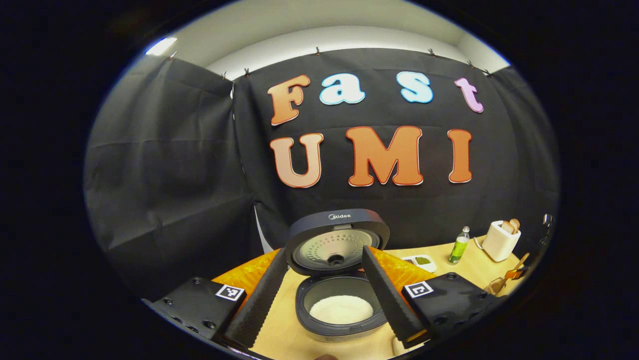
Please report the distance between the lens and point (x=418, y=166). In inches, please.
25.2 inches

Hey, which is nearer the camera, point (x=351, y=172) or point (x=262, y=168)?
Point (x=351, y=172)

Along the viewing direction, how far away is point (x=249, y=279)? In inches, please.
3.3 inches

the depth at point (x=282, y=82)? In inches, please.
33.4 inches

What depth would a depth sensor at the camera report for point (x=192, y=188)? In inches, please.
23.0 inches

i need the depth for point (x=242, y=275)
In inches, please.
3.5 inches

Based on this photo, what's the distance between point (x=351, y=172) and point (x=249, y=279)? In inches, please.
29.4 inches

